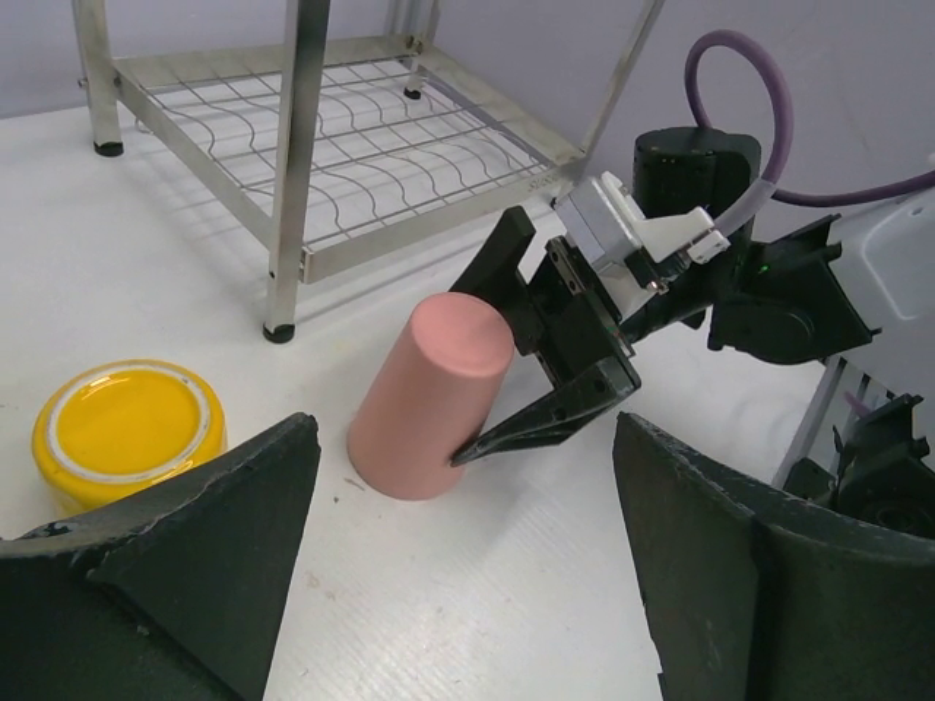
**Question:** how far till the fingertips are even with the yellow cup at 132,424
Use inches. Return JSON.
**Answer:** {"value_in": 2.7}

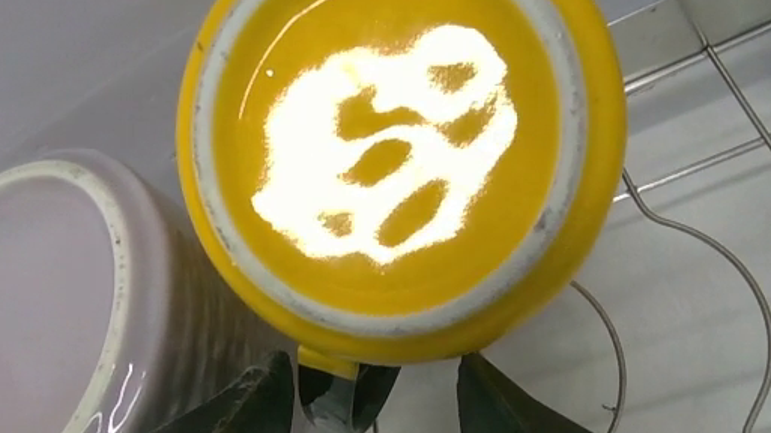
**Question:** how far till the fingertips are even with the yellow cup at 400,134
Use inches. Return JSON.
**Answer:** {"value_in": 0.2}

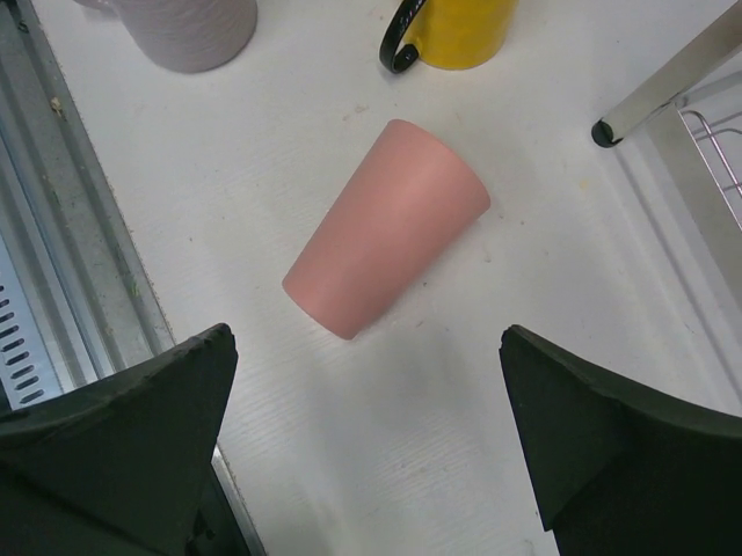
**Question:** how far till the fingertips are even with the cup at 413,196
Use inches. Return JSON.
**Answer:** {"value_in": 4.6}

